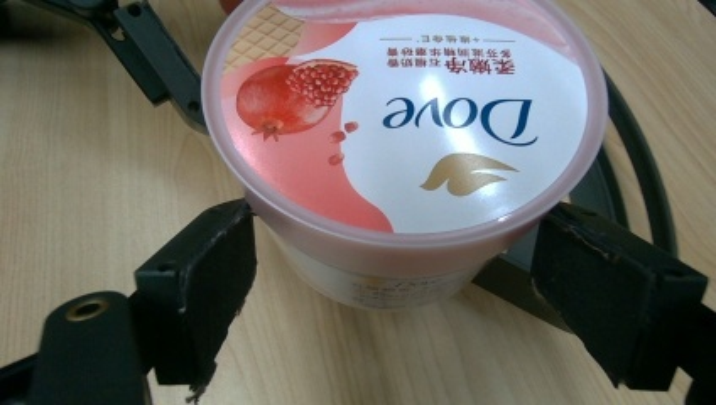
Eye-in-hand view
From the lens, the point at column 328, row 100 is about 0.073 m away.
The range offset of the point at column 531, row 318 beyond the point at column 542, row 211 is 0.134 m.
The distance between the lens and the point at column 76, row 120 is 0.228 m.
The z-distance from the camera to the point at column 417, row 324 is 0.192 m.
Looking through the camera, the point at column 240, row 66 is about 0.077 m away.
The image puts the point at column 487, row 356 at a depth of 0.188 m.
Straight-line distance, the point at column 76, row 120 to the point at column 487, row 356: 0.278 m.
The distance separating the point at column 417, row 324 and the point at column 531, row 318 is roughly 0.064 m.
